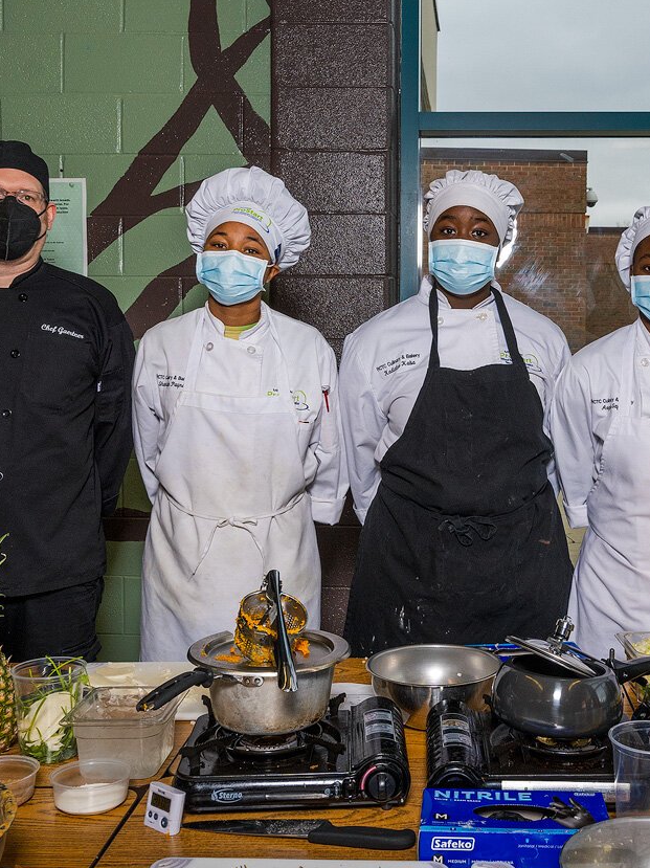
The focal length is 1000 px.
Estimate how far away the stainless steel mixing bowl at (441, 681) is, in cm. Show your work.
Edges: (371, 686), (500, 665)
True span across the view: about 24.5 cm
Span in the image = sqrt((500 - 371)^2 + (686 - 665)^2) = 131 px
Depth = focal length * true span / span in the image = 1000 * 24.5 / 131 = 187.0 cm
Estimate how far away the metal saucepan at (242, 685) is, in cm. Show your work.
Edges: (137, 704), (330, 697)
True span across the view: about 29.7 cm
Span in the image = sqrt((330 - 137)^2 + (704 - 697)^2) = 193 px
Depth = focal length * true span / span in the image = 1000 * 29.7 / 193 = 153.9 cm
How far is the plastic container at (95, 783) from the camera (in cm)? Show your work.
Edges: (51, 784), (129, 784)
True span across the view: about 12.0 cm
Span in the image = 129 - 51 = 78 px
Depth = focal length * true span / span in the image = 1000 * 12.0 / 78 = 153.8 cm
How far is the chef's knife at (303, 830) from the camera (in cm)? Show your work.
Edges: (193, 821), (414, 845)
True span across the view: about 31.7 cm
Span in the image = sqrt((414 - 193)^2 + (845 - 821)^2) = 222 px
Depth = focal length * true span / span in the image = 1000 * 31.7 / 222 = 142.8 cm
